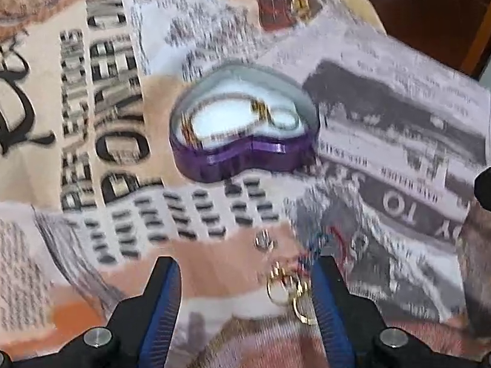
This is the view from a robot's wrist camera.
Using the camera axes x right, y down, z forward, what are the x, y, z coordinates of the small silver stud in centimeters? (0.9, 4.0, 21.6)
